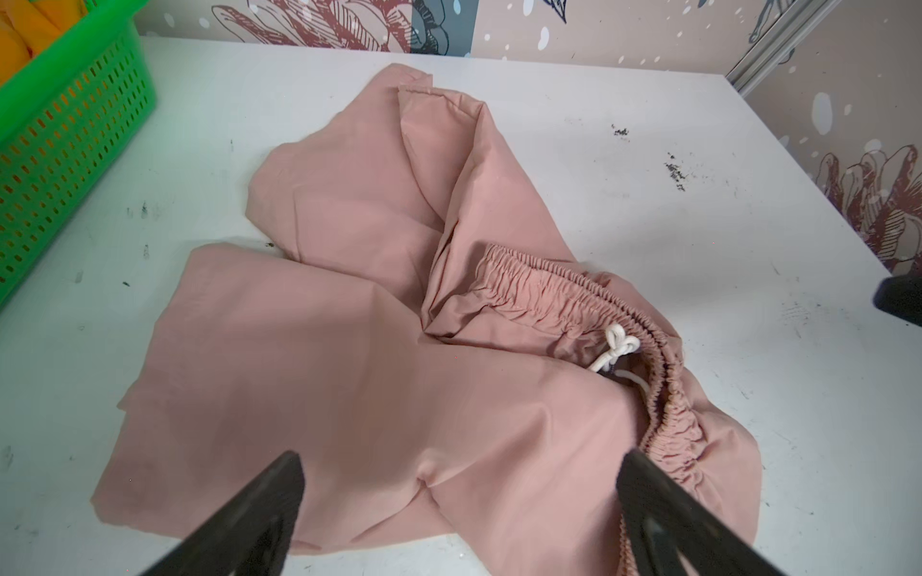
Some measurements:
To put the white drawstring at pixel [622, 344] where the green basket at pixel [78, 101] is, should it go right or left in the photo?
Left
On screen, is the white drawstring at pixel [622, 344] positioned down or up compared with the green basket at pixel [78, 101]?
Down
